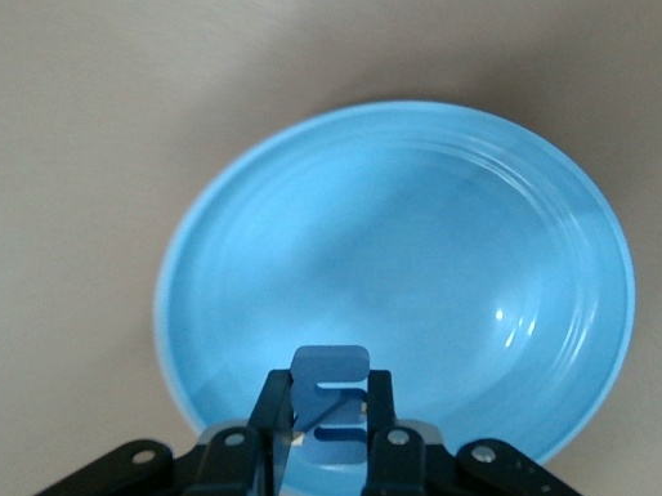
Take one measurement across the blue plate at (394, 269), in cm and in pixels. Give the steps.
Physical size ≈ 18.8 cm
Opposite edges: (166, 254), (636, 295)
Apparent size = √((636 - 166)² + (295 - 254)²) = 472 px
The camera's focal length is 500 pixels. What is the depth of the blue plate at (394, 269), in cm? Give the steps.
Distance from the camera = focal length · physical size / apparent size = 500 · 18.8 / 472 = 19.9 cm
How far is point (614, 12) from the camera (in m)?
0.190
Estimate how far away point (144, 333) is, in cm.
23.3
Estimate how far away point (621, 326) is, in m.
0.210
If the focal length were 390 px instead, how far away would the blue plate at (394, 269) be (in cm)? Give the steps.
Distance from the camera = focal length · physical size / apparent size = 390 · 18.8 / 472 = 15.5 cm
